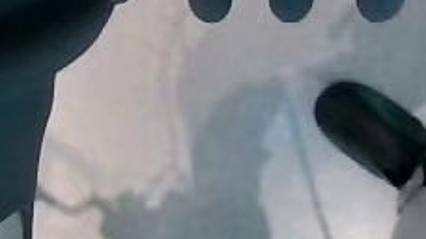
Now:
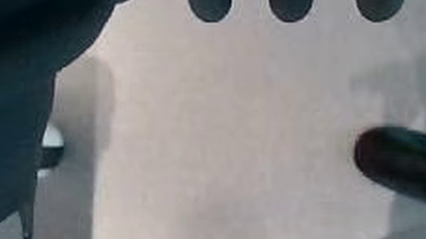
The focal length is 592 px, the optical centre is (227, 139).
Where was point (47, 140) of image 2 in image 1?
out of view
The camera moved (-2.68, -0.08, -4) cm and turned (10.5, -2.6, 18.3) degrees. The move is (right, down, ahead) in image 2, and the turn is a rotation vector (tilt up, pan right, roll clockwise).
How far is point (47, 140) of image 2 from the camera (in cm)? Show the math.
In image 1: out of view, so can't triangulate
Depth by eye ≈ 80.2 cm
